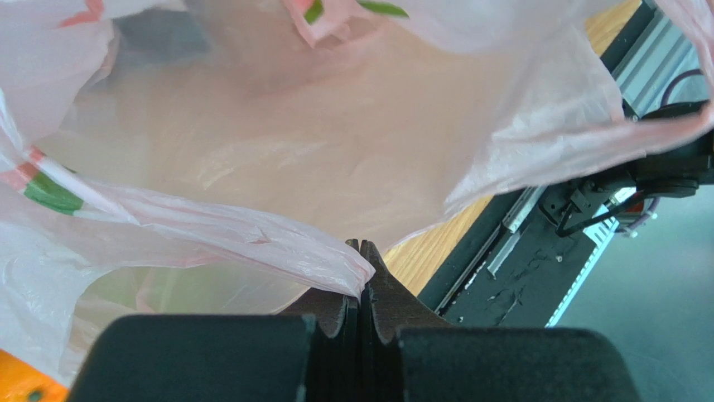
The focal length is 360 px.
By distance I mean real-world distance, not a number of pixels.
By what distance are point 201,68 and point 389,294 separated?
296mm

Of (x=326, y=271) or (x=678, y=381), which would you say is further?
(x=678, y=381)

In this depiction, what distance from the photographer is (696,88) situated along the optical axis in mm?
526

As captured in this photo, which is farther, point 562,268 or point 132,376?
point 562,268

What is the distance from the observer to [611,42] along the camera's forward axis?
0.497 meters

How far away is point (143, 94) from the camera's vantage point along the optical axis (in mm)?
293

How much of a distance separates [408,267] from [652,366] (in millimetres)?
386

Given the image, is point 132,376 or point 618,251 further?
point 618,251

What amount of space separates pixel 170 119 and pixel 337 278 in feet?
0.883

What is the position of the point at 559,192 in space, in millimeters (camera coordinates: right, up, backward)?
(244, 14, -445)

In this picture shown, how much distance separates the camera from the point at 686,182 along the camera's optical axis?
0.345 meters

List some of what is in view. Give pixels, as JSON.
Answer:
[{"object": "bag", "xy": [251, 167]}]

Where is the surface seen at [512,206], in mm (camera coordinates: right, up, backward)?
(185, -2, -443)

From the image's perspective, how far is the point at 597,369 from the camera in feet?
0.100

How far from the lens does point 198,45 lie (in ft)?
1.000

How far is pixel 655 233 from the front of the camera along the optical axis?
1.622 feet

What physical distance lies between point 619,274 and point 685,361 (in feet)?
0.567

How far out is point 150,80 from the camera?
0.296 m
